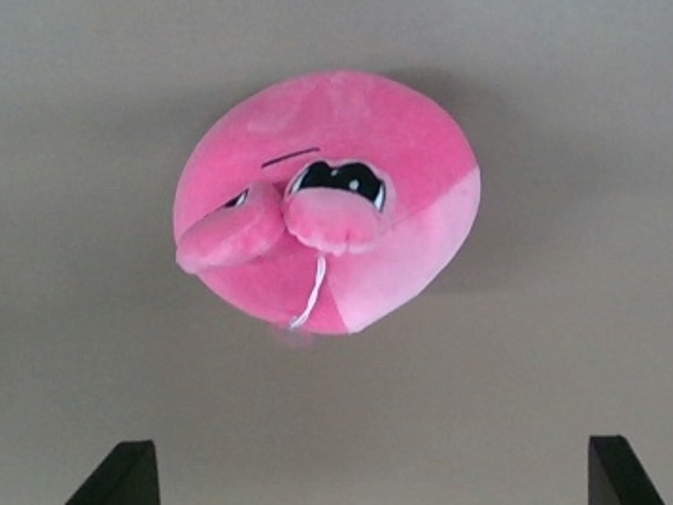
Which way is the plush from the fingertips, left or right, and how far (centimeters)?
3.3 centimeters left
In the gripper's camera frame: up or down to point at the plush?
up
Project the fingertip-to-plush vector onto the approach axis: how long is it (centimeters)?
approximately 19.4 centimeters
